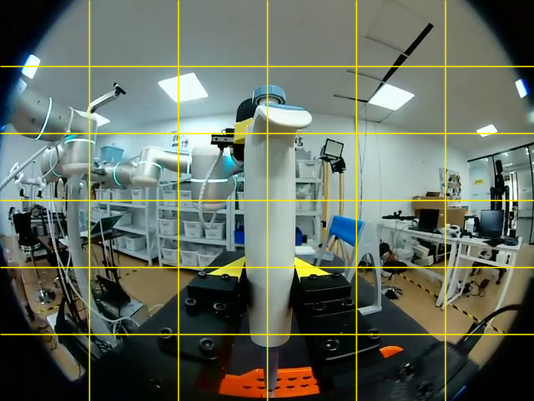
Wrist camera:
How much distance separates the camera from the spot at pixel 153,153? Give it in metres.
Approximately 0.7 meters.

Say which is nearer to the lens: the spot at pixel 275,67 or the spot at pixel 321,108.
Going with the spot at pixel 275,67.

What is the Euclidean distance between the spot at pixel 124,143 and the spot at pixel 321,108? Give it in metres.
Approximately 4.2 meters.

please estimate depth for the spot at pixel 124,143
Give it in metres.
2.9 meters, roughly.

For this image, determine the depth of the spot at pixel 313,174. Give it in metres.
I'd say 2.2 meters.

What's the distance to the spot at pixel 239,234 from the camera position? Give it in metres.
Somewhere near 2.1 meters.

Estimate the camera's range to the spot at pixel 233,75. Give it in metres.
The camera is 1.9 meters from the spot at pixel 233,75.

